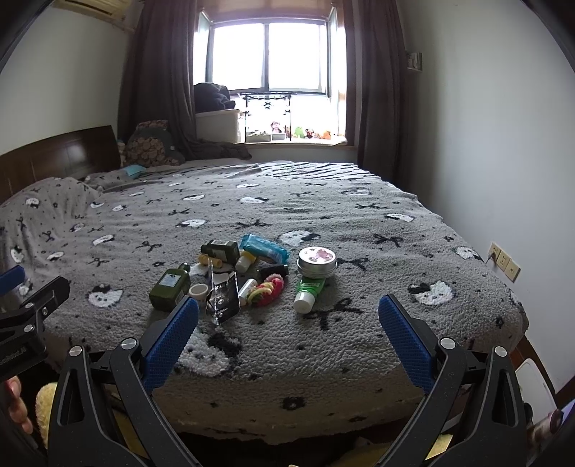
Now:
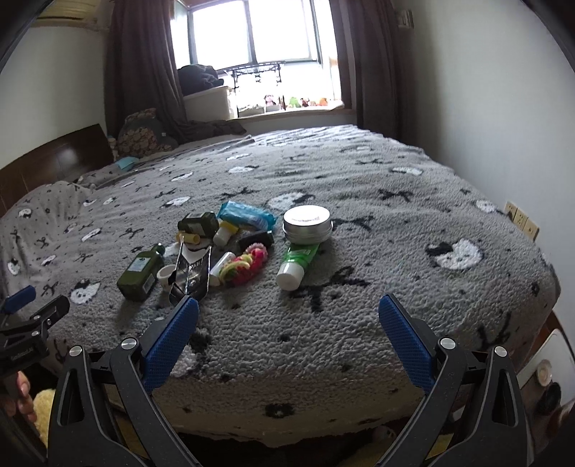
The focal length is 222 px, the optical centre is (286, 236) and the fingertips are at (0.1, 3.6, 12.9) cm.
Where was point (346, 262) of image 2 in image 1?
[346, 295]
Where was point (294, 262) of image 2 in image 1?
[307, 292]
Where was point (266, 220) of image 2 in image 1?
[281, 254]
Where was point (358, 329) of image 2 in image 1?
[354, 343]
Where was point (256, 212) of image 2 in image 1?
[273, 246]
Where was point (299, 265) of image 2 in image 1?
[312, 294]
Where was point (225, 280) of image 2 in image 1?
[252, 301]
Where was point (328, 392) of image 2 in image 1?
[331, 388]
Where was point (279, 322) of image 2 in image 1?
[296, 336]
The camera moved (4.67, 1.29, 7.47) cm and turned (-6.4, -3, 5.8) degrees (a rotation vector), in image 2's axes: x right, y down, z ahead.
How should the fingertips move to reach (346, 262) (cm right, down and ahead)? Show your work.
Same point in image 1: (346, 295)
Lens distortion: too large to triangulate
Depth ≈ 26.9 cm
Right of the camera ≈ 7.5 cm
Down from the camera ≈ 3.3 cm
From the fingertips = (right, down, depth) - fingertips = (7.5, 3.3, 26.9) - (0.1, 3.6, 12.9) = (7.4, -0.3, 14.0) cm
Is that point where the fingertips would close? no
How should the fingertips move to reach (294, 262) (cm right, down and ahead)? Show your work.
Same point in image 1: (307, 292)
Lens distortion: too large to triangulate
Depth ≈ 25.4 cm
Right of the camera = (x - centre x) * depth / focal length = (294 - 286) * 25.4 / 222 = 0.9 cm
Down from the camera = (y - centre y) * depth / focal length = (262 - 236) * 25.4 / 222 = 3.0 cm
From the fingertips = (right, down, depth) - fingertips = (0.9, 3.0, 25.4) - (0.1, 3.6, 12.9) = (0.8, -0.6, 12.5) cm
Is that point where the fingertips would close? no
